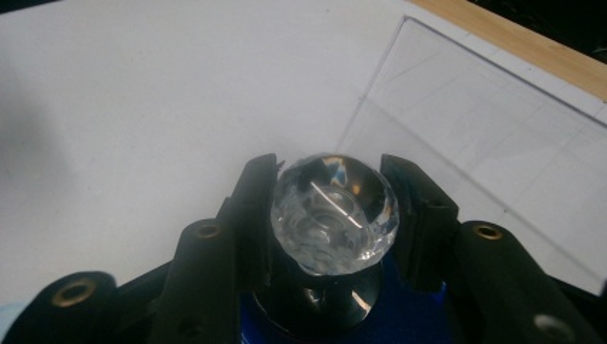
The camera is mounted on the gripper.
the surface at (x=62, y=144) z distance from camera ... 193 mm
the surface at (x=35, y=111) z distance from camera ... 208 mm
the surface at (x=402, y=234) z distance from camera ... 86 mm
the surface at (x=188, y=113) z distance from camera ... 212 mm
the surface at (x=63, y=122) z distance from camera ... 203 mm
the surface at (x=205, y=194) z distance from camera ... 176 mm
